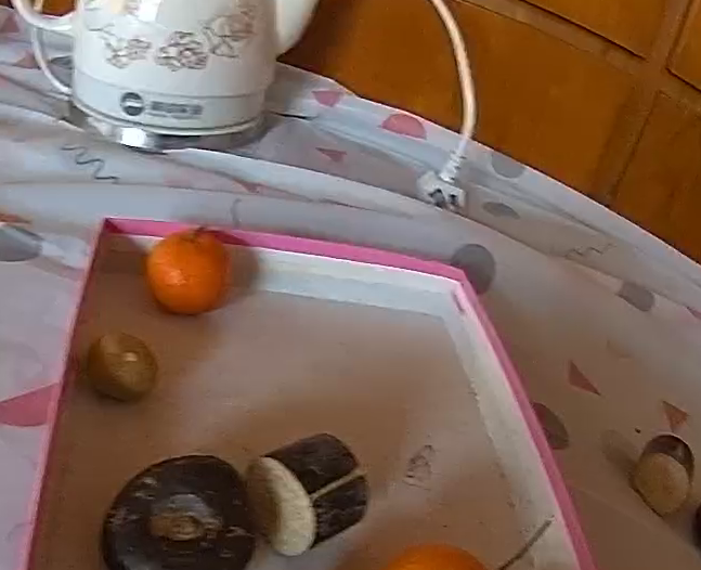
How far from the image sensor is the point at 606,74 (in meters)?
0.515

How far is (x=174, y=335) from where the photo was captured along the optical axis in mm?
285

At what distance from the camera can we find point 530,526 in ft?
0.828

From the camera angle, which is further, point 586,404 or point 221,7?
point 221,7

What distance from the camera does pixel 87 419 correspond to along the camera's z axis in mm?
229

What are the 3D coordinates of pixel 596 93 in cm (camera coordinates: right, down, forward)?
(21.4, -16.6, 52.4)

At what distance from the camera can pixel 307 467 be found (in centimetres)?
20.1

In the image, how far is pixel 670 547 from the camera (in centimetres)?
28.8

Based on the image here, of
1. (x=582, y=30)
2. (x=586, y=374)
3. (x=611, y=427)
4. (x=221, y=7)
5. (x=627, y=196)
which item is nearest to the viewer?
(x=611, y=427)

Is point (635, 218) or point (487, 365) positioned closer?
point (487, 365)

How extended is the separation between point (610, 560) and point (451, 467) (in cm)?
8.8

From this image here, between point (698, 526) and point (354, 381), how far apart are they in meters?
0.203

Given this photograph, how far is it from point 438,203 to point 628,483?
231mm

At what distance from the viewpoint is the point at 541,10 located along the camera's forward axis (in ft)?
1.660

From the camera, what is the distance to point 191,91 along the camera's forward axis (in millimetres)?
431

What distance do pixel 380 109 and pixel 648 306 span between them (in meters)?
0.258

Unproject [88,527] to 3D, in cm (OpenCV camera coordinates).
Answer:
(-8.4, 7.8, 19.4)

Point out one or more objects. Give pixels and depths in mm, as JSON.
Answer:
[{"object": "pink tray", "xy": [425, 390], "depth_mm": 307}]
